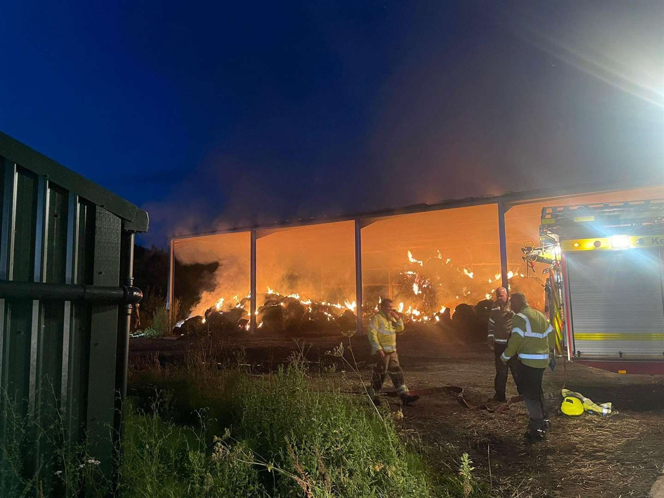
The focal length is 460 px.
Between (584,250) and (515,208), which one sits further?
(515,208)

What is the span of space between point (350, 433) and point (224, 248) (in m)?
18.3

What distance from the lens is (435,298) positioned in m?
17.9

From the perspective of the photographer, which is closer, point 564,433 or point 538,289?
point 564,433

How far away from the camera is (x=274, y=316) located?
1777 cm

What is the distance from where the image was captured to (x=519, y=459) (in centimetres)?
437

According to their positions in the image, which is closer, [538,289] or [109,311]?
[109,311]

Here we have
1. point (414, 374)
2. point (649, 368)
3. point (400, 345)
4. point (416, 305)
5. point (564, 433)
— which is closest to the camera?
point (564, 433)

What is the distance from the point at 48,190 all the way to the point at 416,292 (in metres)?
16.4

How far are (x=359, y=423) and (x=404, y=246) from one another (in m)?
15.7

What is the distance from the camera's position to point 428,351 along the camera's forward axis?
12.7 m

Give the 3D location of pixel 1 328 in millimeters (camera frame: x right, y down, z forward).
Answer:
(-1688, 404, 2350)

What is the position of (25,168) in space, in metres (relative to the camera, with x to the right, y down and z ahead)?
(-1.72, -0.45, 2.59)

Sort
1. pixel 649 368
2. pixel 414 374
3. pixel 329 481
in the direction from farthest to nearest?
pixel 414 374 → pixel 649 368 → pixel 329 481

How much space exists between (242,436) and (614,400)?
5.50m

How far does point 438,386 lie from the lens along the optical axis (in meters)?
7.78

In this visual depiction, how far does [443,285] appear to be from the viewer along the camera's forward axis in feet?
58.6

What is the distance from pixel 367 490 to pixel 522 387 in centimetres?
325

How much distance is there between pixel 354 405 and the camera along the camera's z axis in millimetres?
5270

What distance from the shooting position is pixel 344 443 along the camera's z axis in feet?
11.4

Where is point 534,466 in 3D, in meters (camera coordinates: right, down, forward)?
(1.84, 1.98, 4.19)

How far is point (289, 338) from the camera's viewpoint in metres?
16.0

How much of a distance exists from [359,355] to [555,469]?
7.73 m
